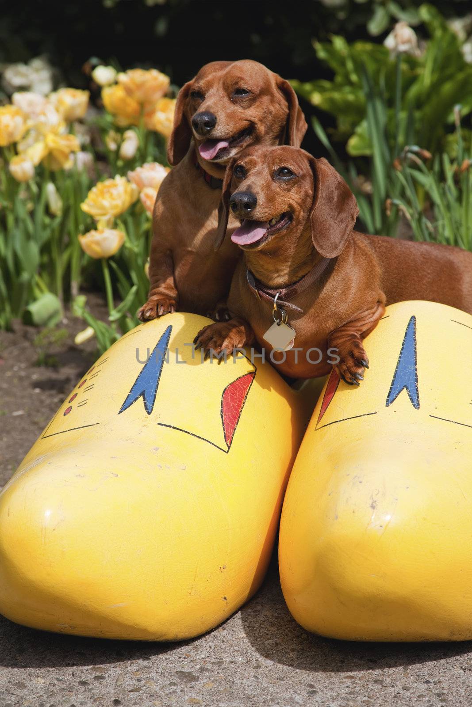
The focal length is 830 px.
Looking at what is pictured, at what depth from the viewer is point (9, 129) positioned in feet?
12.7

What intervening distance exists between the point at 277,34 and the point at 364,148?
1.25 metres

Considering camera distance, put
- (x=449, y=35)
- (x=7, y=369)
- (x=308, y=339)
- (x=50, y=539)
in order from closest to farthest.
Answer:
(x=50, y=539) → (x=308, y=339) → (x=7, y=369) → (x=449, y=35)

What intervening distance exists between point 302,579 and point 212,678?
1.02 feet

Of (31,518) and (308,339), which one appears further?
(308,339)

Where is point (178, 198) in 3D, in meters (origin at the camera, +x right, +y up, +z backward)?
(-0.18, 0.49, -2.64)

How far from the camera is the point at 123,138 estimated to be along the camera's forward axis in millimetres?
4273

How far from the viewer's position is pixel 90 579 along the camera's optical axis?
188cm

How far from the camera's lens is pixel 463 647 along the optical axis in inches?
80.5

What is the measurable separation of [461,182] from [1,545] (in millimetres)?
2578

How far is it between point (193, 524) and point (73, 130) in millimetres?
3012

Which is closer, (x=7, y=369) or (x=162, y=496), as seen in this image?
(x=162, y=496)

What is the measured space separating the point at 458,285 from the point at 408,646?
122 cm

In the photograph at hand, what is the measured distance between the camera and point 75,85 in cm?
601

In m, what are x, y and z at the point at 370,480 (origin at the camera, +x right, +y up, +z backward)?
(0.31, -0.30, -1.94)

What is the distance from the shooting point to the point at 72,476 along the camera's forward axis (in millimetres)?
1980

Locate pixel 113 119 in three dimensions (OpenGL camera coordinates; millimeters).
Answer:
(-638, 1217, -4340)

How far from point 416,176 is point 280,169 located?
1.68m

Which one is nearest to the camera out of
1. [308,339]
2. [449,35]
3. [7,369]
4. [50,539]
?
[50,539]

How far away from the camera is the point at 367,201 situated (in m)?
4.52

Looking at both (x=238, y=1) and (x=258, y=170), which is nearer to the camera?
(x=258, y=170)

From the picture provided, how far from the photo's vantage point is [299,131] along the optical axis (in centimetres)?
257

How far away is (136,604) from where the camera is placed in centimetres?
193
